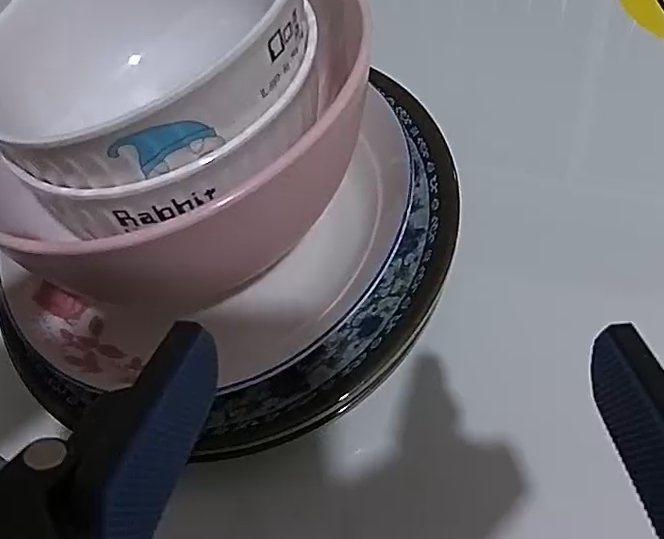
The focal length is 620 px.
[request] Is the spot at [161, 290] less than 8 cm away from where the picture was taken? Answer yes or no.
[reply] No.
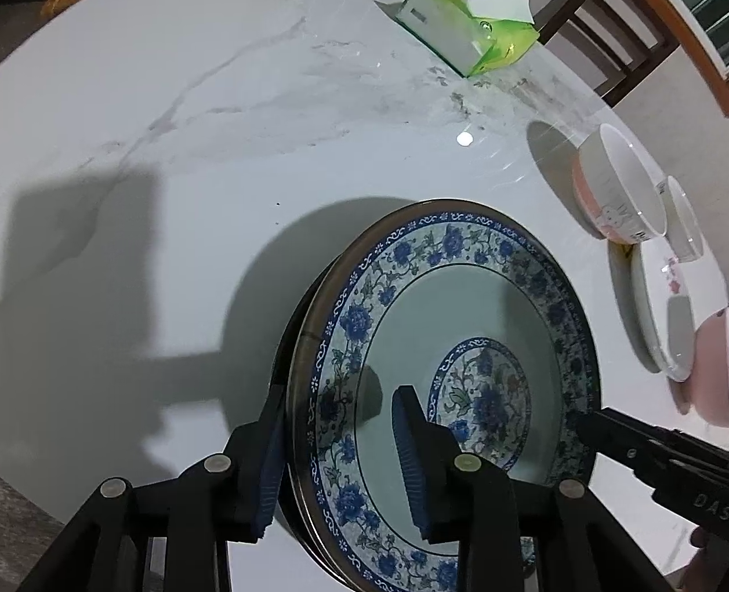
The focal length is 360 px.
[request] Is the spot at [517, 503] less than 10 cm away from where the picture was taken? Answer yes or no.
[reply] Yes.
